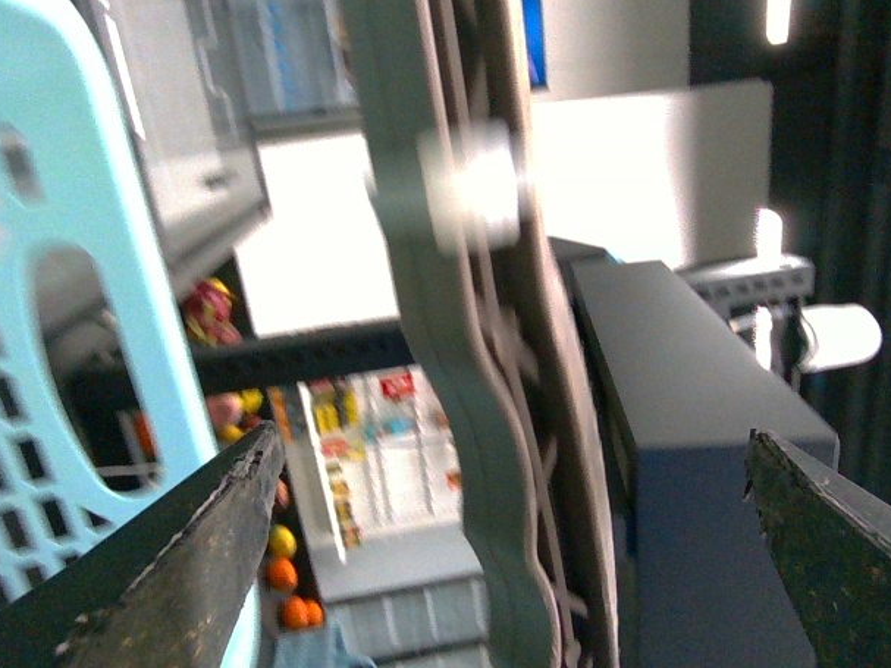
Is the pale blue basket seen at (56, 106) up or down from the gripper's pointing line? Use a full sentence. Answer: For pointing at the pale blue basket seen at (56, 106), the required vertical shift in the gripper's own frame is up.
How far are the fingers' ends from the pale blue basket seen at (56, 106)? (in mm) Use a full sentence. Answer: The pale blue basket seen at (56, 106) is located 207 mm from the end effector's fingertips.
